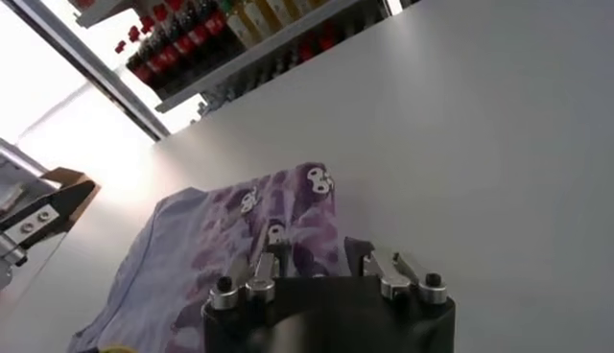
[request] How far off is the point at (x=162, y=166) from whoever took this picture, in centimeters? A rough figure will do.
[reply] About 54 centimeters.
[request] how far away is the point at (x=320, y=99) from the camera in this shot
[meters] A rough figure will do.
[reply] About 0.40 meters.
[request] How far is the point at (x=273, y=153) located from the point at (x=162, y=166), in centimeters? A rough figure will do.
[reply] About 27 centimeters.
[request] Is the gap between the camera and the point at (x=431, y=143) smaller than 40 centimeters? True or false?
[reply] True.
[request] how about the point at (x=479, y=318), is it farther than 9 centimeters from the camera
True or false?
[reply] True.
